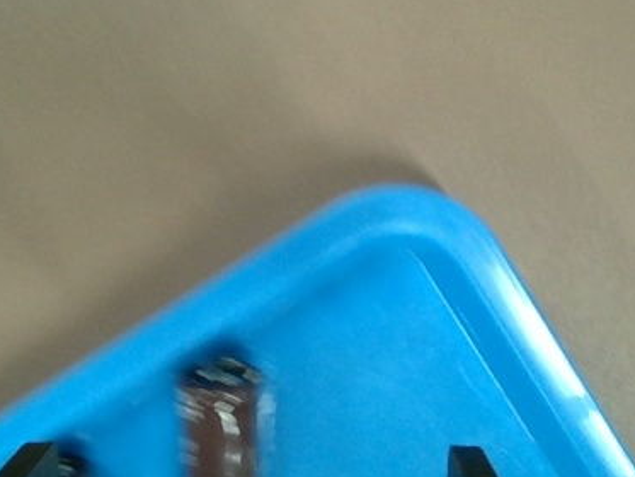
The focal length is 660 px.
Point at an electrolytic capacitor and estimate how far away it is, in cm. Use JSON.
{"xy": [223, 454], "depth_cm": 22.4}
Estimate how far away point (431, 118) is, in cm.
22.8
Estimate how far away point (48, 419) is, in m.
0.22
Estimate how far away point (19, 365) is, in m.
0.26
